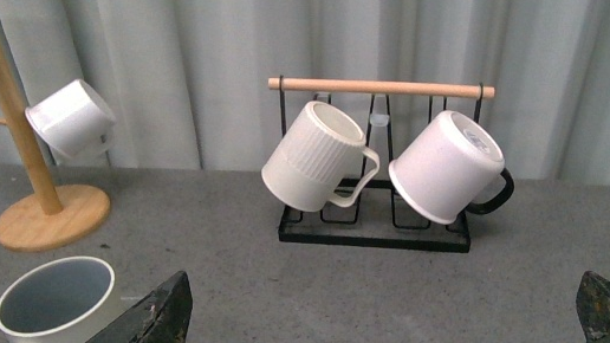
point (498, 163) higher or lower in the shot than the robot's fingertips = higher
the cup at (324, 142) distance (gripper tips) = 38.1 centimeters
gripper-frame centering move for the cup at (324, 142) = 2.1 centimeters left, 13.8 centimeters down
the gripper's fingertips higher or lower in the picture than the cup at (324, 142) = lower
